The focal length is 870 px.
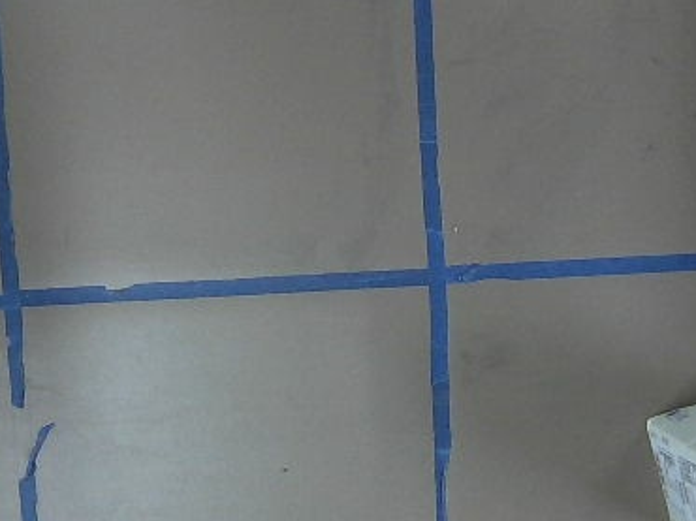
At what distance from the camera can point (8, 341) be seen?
0.509 meters

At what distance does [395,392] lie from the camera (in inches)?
19.94

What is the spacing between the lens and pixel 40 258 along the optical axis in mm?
505

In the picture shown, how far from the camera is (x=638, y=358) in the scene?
0.503 meters

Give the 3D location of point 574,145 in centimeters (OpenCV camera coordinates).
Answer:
(12.8, -6.5, 49.5)

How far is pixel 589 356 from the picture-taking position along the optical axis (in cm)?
50.3

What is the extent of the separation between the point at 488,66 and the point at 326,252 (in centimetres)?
13.9

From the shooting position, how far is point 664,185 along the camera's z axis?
0.495 metres

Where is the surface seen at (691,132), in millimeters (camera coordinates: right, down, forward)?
(194, -72, 493)

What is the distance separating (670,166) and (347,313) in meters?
0.202

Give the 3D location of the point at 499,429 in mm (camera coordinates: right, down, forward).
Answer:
(88, 99, 507)

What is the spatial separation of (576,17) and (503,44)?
1.70 inches

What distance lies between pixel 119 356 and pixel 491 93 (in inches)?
10.28

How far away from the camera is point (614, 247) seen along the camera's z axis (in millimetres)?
498

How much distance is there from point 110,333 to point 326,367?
0.415 feet

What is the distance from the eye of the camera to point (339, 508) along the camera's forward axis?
51.2 centimetres

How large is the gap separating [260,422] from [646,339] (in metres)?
0.229

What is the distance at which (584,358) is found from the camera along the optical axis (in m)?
0.503
